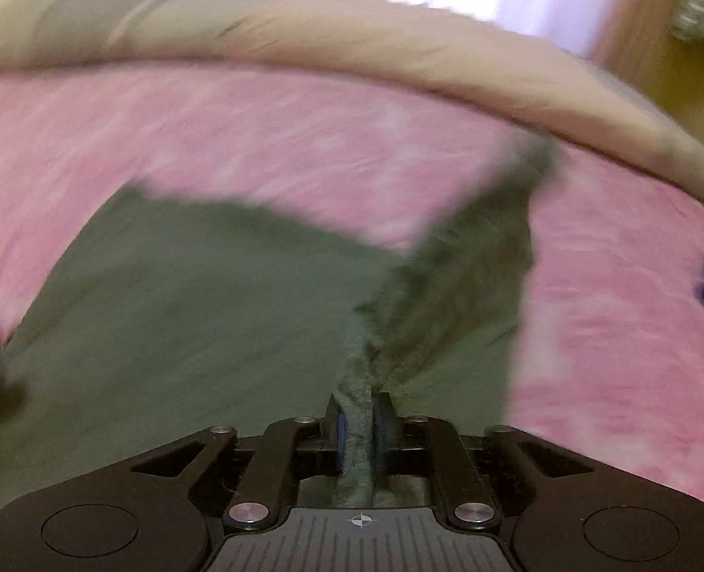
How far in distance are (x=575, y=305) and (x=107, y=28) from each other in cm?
120.6

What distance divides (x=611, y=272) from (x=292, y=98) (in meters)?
0.549

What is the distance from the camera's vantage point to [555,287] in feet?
1.019

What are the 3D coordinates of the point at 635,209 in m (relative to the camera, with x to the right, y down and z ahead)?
(0.372, -0.109, 0.403)

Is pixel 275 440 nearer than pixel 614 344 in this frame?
Yes

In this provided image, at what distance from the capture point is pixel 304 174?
0.431m

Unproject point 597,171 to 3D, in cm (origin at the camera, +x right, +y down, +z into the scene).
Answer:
(35.6, -17.5, 46.6)

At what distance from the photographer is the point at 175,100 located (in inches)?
24.38

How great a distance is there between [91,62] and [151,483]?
43.86 inches

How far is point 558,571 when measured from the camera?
0.036 metres

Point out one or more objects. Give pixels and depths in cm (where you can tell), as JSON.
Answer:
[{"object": "grey-green fuzzy garment", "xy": [182, 304]}, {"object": "bolster", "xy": [362, 41], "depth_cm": 59.2}]

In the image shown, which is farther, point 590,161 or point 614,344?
point 590,161

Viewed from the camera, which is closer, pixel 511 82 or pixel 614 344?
pixel 614 344

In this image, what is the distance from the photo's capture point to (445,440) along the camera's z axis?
0.083m

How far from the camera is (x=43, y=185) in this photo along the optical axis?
1.582 ft

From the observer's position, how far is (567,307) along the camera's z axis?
0.965 feet

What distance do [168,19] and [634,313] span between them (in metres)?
1.084

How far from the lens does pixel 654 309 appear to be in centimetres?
29.1
